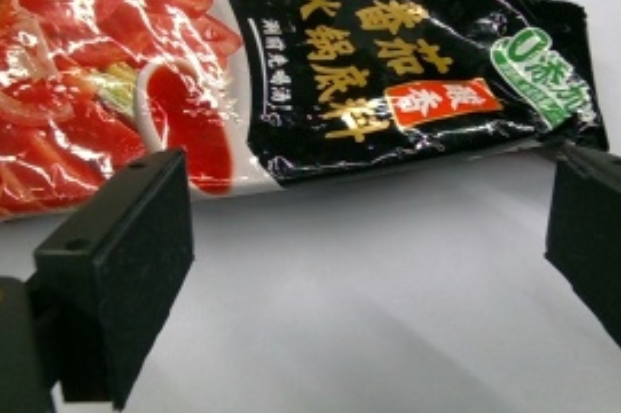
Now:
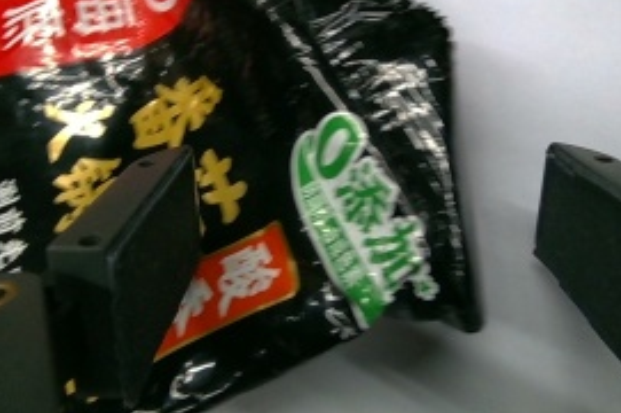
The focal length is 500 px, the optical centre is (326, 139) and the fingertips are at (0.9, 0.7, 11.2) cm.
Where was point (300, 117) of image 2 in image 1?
[497, 30]
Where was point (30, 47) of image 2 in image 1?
out of view
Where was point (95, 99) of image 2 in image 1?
out of view
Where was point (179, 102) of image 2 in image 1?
[393, 11]
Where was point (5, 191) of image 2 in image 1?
[272, 25]
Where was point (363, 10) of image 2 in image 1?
out of view
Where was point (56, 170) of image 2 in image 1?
[305, 25]
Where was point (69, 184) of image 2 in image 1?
[314, 36]
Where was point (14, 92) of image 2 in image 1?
out of view
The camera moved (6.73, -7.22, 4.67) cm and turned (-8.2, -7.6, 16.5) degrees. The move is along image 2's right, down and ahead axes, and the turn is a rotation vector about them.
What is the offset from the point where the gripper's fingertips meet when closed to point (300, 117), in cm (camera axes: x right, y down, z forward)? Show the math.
In image 1: (497, 30)
Lens distortion: small
Corrected for the turn = (497, 30) rotated by (8.2, 7.6, -16.5) degrees = (531, -115)
Disparity in y = -115 - 117 = -232 px
Pixels from centre = -115 - 139 = -254 px
Depth = (focal length · move down - pixels from centre · move ahead) / disparity = (500 · (-7.22) - (-254) · 4.67) / (-232) = (-3610 - (-1186.18)) / (-232) = -2423.82 / (-232) = 10.4 cm
Right of the camera = (x - centre x) · depth / focal length = (300 - 326) · 10.4 / 500 = -0.5 cm
Down from the camera = (y - centre y) · depth / focal length = (117 - 139) · 10.4 / 500 = -0.5 cm
Offset = (right, down, depth) - fingertips = (-0.5, -0.5, 10.4) - (0.9, 0.7, 11.2) = (-1.4, -1.2, -0.8) cm
Between the fingers? maybe
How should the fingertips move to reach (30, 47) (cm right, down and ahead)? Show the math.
In image 1: out of view, so can't triangulate
Depth ≈ 13.9 cm
Right of the camera = (x - centre x) · depth / focal length = (30 - 326) · 13.9 / 500 = -8.2 cm
Down from the camera = (y - centre y) · depth / focal length = (47 - 139) · 13.9 / 500 = -2.6 cm
Offset = (right, down, depth) - fingertips = (-8.2, -2.6, 13.9) - (0.9, 0.7, 11.2) = (-9.1, -3.3, 2.7) cm
Between the fingers? no
